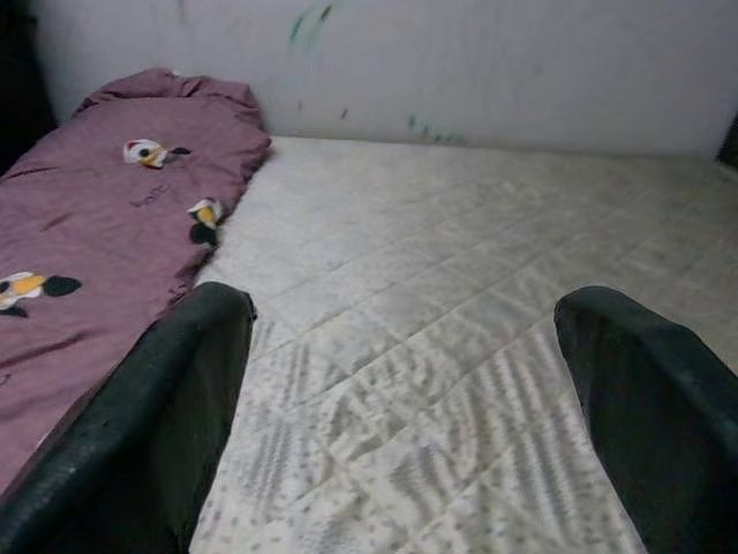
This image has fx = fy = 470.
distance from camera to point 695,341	7.2 cm
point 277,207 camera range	94.7 cm
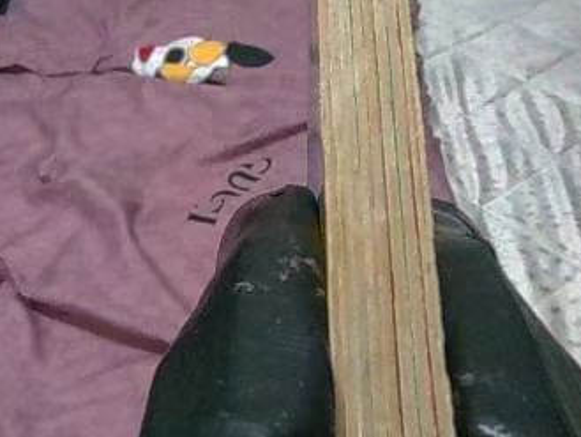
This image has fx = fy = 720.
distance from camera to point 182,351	6.9 cm
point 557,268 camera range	53.9 cm
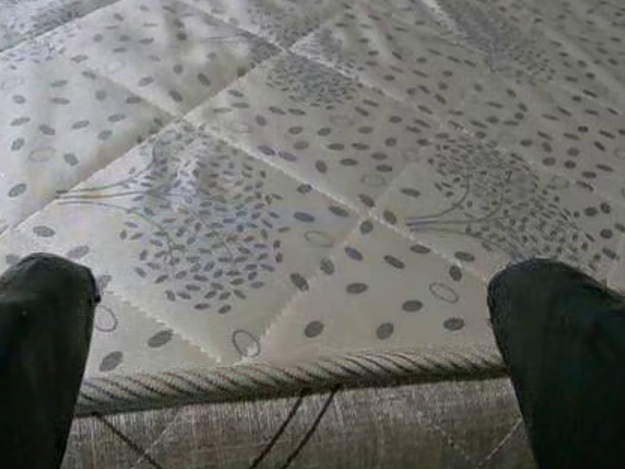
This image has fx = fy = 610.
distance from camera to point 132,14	35.2 cm
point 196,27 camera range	35.6 cm
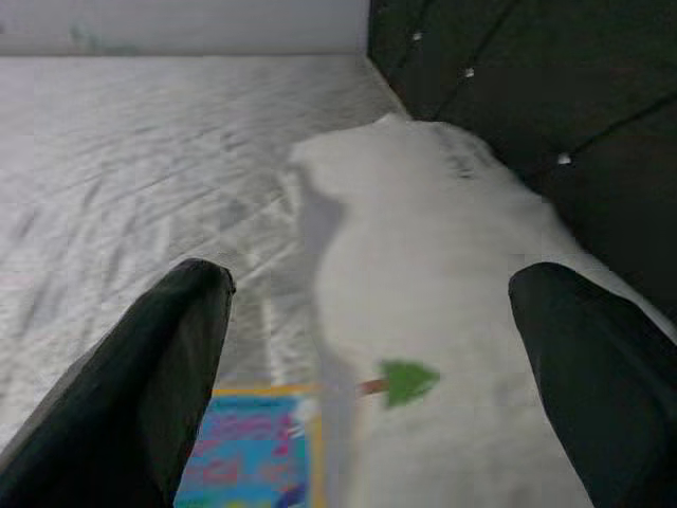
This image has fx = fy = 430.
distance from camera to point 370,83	116.6 cm
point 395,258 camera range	41.0 cm
